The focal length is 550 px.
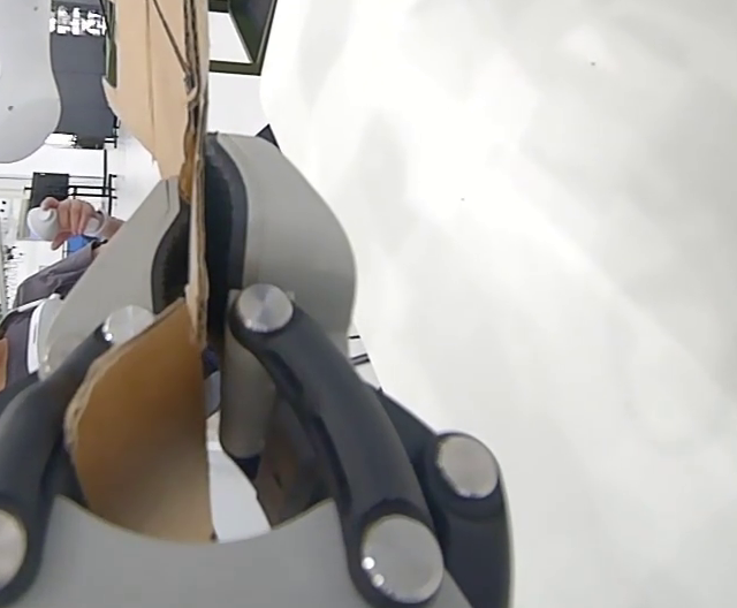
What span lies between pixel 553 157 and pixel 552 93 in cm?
3.3

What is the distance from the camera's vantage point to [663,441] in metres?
0.275

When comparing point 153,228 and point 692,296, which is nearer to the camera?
point 153,228

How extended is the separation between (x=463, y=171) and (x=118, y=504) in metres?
0.321

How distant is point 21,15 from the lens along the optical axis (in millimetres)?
353

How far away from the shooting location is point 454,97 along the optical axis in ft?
1.176

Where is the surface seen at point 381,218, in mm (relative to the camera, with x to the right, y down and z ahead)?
(10, -70, 459)

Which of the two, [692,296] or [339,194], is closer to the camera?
[692,296]

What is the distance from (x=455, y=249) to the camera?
15.03 inches

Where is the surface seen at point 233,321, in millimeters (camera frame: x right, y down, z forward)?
(-22, 3, 89)

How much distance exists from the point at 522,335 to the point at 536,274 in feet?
0.121

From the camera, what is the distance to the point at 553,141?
29.8cm

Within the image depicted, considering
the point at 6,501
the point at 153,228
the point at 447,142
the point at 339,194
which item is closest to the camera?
the point at 6,501

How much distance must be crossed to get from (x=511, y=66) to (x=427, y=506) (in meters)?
0.294

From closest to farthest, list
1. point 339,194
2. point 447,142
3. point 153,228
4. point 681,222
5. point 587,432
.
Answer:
point 153,228
point 681,222
point 587,432
point 447,142
point 339,194

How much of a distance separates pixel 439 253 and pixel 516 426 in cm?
11.4

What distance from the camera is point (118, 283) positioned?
95 millimetres

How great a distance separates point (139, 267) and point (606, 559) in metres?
0.287

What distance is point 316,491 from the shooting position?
0.081 meters

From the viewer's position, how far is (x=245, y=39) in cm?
108.1

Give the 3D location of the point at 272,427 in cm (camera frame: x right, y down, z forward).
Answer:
(-1.6, 2.0, 9.5)

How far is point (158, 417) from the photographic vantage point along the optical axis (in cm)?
8.6

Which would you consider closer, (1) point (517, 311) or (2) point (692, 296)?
(2) point (692, 296)
